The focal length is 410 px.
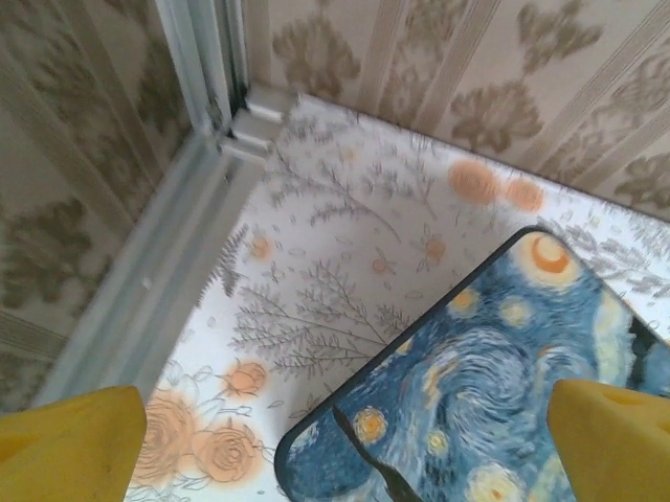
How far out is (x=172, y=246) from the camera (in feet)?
0.878

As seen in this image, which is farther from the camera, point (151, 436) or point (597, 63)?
point (597, 63)

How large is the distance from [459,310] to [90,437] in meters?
0.148

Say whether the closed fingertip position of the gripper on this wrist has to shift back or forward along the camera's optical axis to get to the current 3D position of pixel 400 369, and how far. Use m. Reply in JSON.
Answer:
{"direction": "forward", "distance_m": 0.076}

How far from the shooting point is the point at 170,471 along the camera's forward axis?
21.0cm

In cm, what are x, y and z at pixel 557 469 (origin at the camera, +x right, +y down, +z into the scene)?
(8.9, 8.8, 16.3)

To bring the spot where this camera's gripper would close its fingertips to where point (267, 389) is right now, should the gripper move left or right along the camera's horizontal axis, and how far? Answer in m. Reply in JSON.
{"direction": "left", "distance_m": 0.042}

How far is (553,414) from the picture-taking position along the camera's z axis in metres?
0.093

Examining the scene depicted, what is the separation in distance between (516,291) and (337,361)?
0.359 ft

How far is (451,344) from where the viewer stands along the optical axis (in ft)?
0.581

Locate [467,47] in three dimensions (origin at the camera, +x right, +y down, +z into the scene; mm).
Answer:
(82, -131, 259)

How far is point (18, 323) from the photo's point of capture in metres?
0.223

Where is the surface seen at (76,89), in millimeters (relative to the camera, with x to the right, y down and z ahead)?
(-136, -85, 210)

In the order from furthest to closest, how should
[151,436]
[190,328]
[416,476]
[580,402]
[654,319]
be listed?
[654,319] > [190,328] > [151,436] > [416,476] > [580,402]

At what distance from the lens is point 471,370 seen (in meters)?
0.174

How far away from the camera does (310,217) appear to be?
0.278 meters

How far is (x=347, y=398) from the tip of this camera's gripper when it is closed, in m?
0.074

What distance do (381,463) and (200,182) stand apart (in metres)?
0.223

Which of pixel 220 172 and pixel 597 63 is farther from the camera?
pixel 220 172

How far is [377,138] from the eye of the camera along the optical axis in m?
0.311

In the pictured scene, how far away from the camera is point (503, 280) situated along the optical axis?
193mm

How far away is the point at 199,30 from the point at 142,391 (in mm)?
231

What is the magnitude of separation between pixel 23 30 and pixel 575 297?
0.897 ft

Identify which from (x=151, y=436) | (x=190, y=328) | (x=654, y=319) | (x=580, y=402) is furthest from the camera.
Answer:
(x=654, y=319)

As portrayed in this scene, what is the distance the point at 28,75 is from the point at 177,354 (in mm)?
154

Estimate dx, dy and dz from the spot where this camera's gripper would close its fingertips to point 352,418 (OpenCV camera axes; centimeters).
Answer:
(0.4, 3.2, 6.6)

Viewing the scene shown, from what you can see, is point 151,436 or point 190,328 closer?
point 151,436
